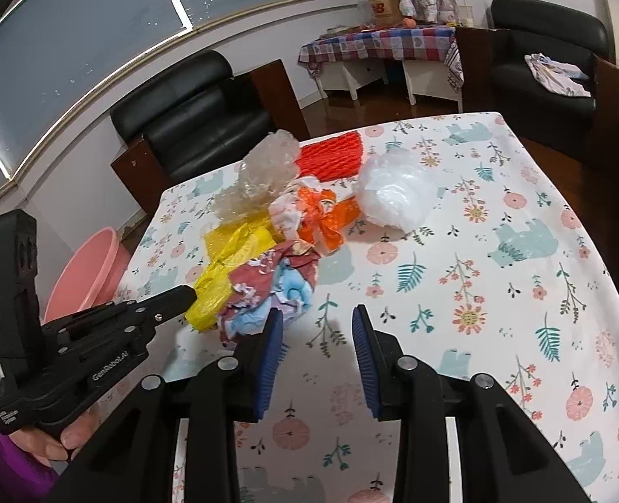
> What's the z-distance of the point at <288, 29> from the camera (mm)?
approximately 1503 millimetres
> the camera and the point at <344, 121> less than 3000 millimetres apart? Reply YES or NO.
YES
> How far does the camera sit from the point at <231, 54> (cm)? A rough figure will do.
approximately 141 centimetres
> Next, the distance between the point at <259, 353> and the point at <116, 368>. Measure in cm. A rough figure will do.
approximately 8 centimetres
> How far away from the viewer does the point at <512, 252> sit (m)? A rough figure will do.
approximately 0.15 metres
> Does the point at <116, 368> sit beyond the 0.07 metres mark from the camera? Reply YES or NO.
YES
